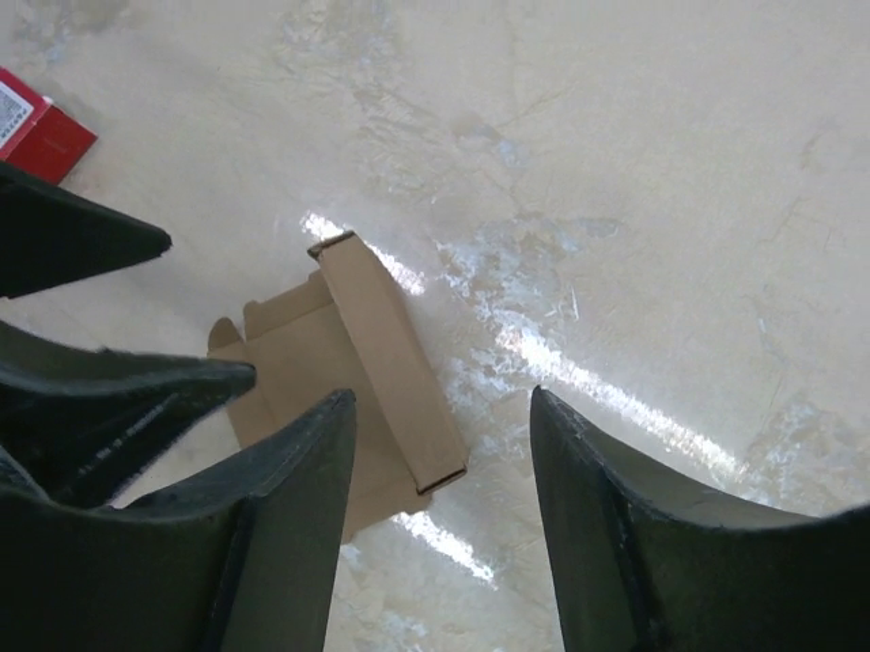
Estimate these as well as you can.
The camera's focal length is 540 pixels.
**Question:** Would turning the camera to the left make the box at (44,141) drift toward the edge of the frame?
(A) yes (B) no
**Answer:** B

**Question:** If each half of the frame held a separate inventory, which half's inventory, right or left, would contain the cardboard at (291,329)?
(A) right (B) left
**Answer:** B

